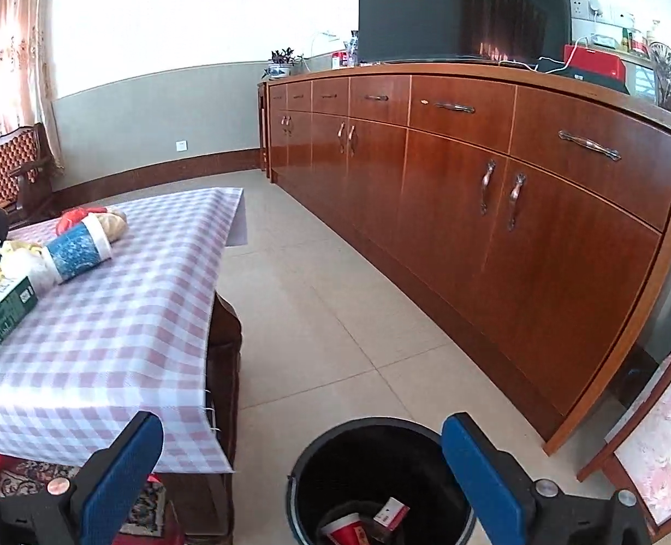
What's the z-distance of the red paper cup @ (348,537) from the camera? around 0.411 m
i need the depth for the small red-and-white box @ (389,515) around 0.445 m
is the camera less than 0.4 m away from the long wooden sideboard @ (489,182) no
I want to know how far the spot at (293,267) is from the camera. around 1.299 m
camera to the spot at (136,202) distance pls around 0.598 m
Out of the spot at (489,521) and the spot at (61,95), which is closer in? the spot at (489,521)
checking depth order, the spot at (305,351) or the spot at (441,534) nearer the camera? the spot at (441,534)
